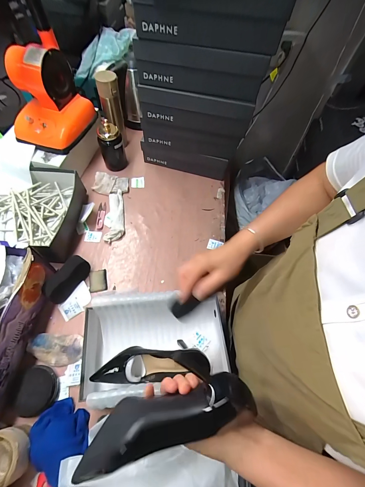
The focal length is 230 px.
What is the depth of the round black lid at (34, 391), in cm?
50.3
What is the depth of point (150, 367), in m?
0.48
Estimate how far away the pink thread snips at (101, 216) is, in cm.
74.3
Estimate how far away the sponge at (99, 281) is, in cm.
64.3
